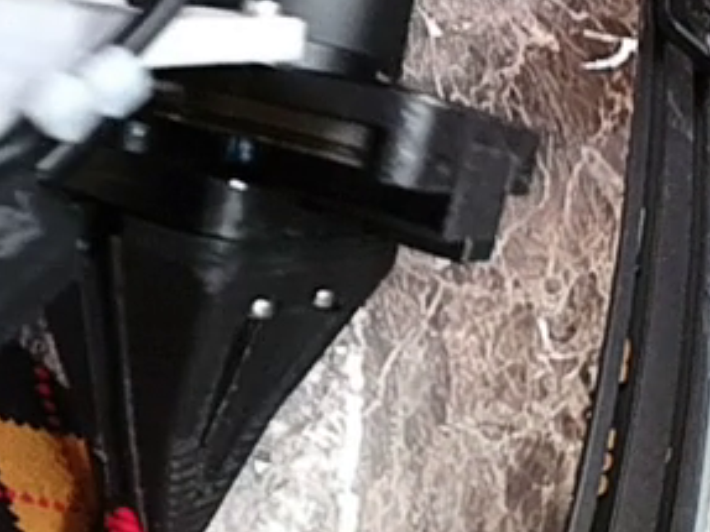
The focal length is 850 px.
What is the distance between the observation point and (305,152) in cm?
12.0

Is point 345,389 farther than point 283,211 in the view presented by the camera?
Yes

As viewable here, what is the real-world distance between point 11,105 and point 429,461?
0.176 m

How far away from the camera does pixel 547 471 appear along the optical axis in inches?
10.13

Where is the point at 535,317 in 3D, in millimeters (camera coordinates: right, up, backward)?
(60, -18, -280)

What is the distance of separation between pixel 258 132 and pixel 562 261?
0.650 ft

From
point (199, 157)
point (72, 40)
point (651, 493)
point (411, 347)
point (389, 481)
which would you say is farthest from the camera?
point (651, 493)

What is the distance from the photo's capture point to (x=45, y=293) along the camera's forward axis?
0.101 meters

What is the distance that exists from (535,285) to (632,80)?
0.148 m

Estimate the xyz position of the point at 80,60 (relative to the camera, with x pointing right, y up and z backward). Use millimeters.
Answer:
(-31, 23, -90)

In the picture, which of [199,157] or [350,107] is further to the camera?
[199,157]

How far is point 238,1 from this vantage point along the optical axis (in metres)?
0.126

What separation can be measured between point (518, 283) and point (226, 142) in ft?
0.556

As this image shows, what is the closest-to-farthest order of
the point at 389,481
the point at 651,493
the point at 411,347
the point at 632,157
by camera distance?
the point at 389,481
the point at 411,347
the point at 651,493
the point at 632,157

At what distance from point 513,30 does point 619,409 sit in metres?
0.160

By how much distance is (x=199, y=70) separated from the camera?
122 mm

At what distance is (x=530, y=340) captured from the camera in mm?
275

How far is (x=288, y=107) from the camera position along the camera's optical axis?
118mm

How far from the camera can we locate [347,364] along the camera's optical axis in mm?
235

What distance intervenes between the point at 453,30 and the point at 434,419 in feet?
0.518

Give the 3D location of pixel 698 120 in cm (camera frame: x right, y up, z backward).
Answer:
(17.3, 6.8, -39.7)

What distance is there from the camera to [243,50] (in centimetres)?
11.2

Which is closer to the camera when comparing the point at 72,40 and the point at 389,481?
the point at 72,40
